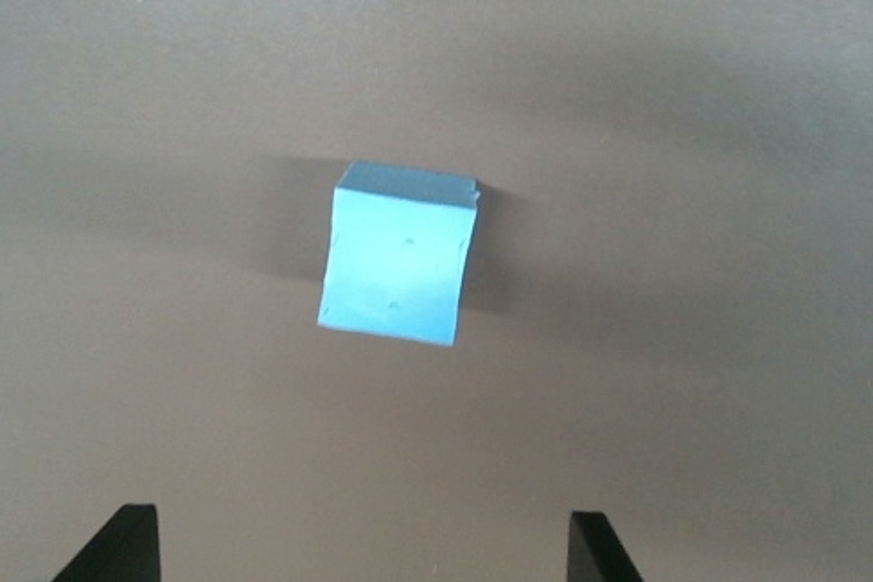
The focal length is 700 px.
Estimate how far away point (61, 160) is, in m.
0.343
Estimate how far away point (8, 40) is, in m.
0.324
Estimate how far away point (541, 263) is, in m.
0.344
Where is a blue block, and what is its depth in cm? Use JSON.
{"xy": [399, 221], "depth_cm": 28.1}
